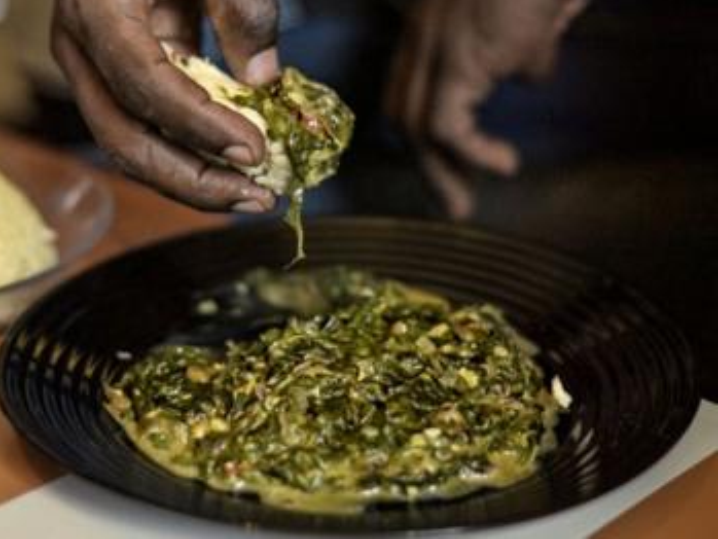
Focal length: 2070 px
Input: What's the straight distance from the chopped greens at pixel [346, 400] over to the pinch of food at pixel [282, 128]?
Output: 10.1 cm
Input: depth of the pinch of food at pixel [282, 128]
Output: 73.9 cm
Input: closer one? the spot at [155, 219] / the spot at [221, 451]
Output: the spot at [221, 451]
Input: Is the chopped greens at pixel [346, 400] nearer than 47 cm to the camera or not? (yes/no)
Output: no
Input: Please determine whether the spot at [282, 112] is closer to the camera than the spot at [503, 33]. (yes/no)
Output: yes
